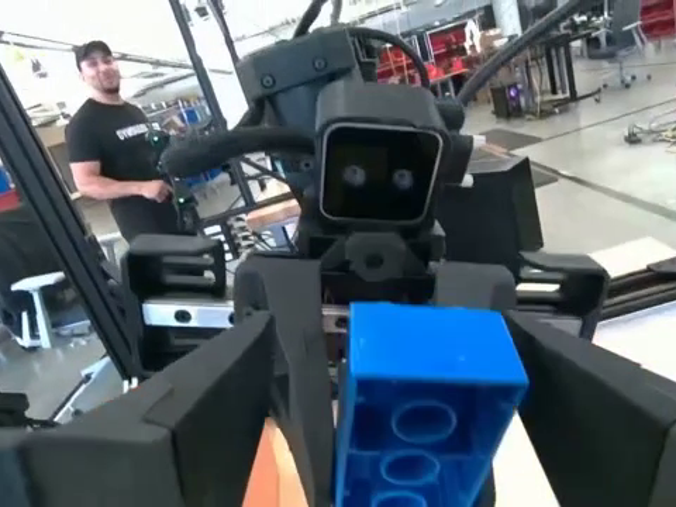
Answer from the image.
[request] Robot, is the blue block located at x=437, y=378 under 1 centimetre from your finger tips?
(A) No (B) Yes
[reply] A
